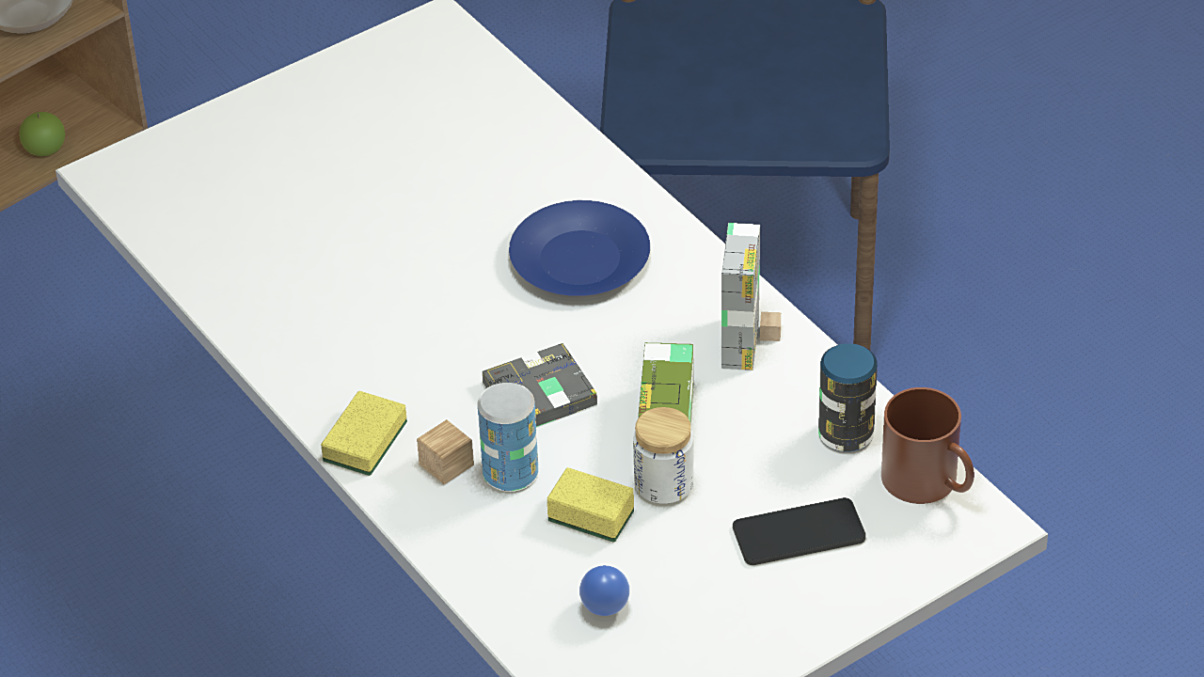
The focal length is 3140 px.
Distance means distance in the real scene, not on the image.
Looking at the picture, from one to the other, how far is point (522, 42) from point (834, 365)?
2.153 metres

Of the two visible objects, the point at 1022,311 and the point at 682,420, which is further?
the point at 1022,311

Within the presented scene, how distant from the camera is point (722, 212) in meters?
5.323

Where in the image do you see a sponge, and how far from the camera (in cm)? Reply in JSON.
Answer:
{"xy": [364, 432], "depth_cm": 370.0}

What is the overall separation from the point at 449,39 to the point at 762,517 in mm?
982

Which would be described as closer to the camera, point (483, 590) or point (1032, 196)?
point (483, 590)

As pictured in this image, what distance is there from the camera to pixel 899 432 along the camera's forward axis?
3665mm

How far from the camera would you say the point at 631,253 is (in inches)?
155.08

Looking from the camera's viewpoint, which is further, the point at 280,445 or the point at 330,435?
the point at 280,445

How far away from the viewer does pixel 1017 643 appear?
4.627 m

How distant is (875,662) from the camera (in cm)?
460.9

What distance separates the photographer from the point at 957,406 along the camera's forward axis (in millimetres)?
3602

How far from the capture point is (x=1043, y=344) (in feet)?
16.650

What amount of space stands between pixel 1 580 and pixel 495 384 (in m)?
1.315

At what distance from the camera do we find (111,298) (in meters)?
5.212

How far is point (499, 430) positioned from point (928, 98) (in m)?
2.121

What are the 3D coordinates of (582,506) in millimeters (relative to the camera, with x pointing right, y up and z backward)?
(-22, -192, -3594)

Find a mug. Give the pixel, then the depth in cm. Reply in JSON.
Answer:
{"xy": [923, 447], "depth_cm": 356.9}

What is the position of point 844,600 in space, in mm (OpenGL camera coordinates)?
(273, -295, -3533)
